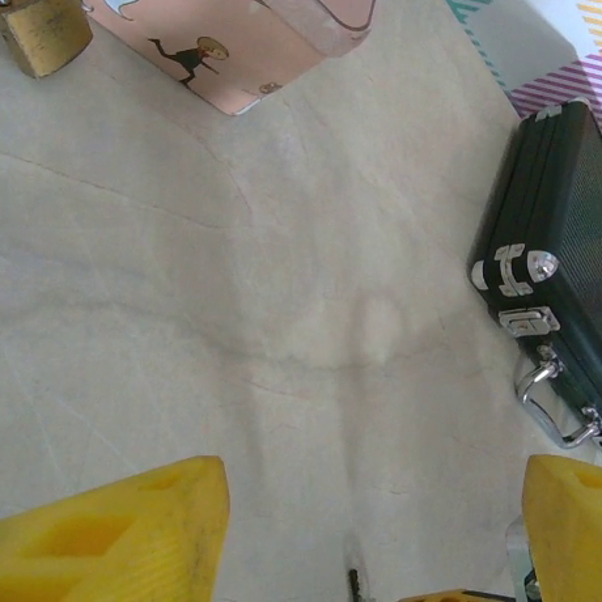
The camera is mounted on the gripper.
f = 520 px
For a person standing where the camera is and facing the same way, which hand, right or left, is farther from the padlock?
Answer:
right
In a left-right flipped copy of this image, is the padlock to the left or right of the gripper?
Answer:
right
